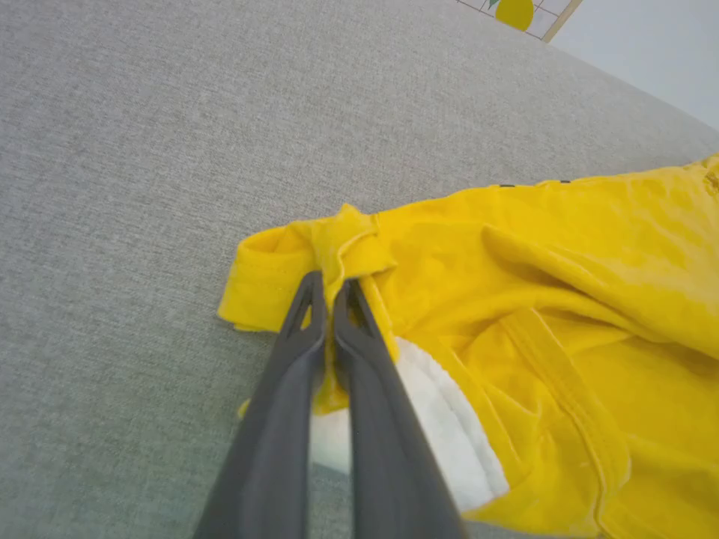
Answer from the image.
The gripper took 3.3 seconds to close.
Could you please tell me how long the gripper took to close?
3.3 seconds
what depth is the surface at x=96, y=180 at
12.6 cm
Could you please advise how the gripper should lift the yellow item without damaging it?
Pinch gently and lift slowly
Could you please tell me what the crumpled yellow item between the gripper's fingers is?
A piece of cloth
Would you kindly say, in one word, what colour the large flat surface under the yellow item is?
Grey
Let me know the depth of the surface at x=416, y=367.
12.1 cm
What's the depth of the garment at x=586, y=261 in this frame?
16.8 cm
